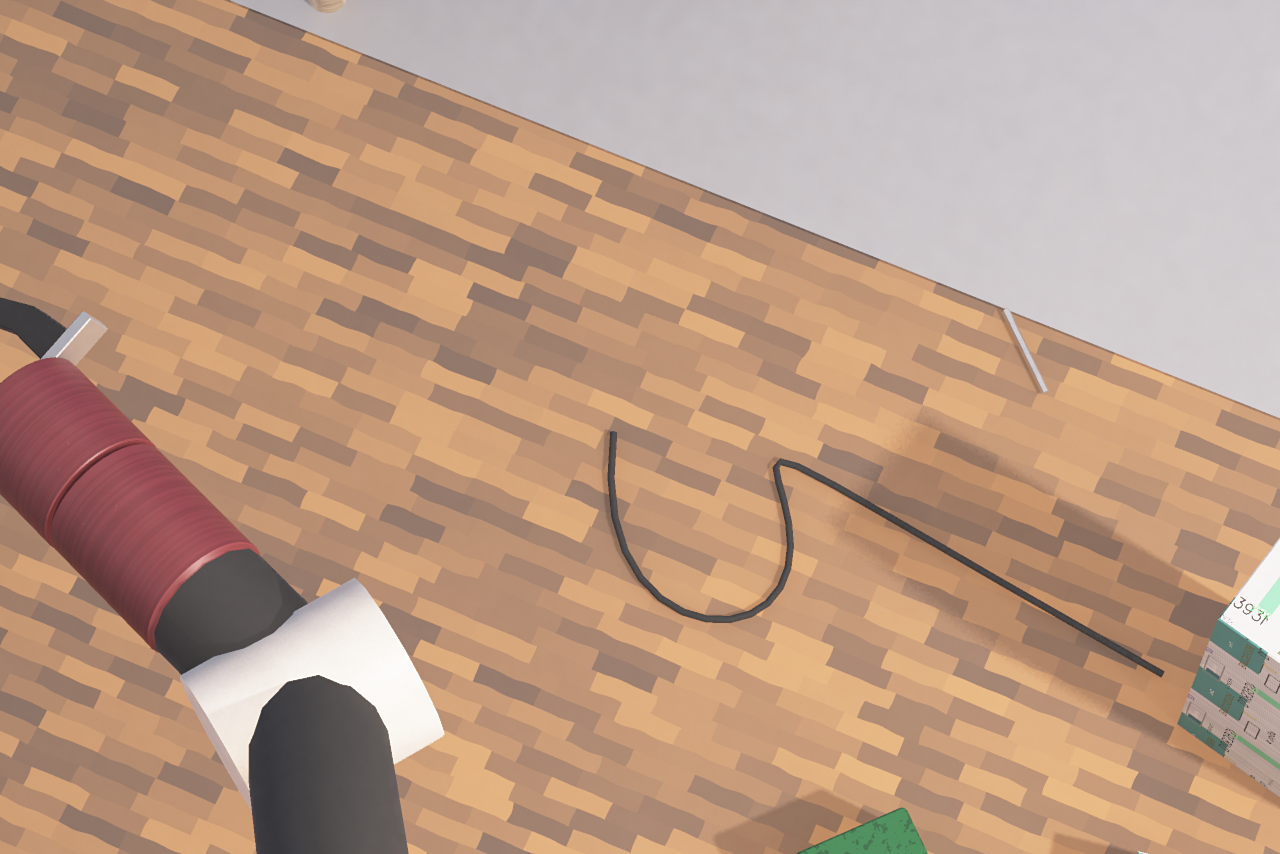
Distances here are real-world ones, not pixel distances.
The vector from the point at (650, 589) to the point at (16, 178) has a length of 0.4 m.
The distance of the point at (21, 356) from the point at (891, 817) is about 0.5 m.
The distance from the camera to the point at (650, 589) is 2.2 m.
